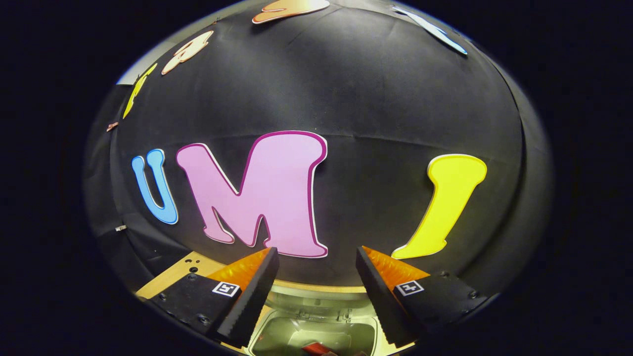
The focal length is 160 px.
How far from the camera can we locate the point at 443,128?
0.604 feet

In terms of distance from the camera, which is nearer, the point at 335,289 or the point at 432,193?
the point at 432,193

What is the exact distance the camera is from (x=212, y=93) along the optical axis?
218mm

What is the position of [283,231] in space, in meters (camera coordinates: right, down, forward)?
(-0.069, 0.114, 0.308)

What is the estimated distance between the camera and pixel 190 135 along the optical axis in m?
0.258

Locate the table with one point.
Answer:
(183,269)

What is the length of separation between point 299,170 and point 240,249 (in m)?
0.338

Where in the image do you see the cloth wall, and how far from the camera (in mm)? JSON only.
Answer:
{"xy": [345, 89], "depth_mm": 194}

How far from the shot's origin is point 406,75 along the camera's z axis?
0.163 meters

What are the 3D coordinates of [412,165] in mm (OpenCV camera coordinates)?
(152, -31, 218)

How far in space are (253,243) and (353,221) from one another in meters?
0.254

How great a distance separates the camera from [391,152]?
21.7 cm

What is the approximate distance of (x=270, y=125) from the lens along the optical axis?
9.08 inches

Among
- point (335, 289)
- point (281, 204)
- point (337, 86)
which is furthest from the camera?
point (335, 289)

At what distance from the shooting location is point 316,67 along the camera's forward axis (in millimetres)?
186

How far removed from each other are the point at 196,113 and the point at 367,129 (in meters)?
0.343

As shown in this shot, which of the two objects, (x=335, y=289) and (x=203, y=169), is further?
(x=335, y=289)

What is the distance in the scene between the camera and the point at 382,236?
0.286 m

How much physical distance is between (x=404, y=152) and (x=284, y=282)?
55.1 centimetres
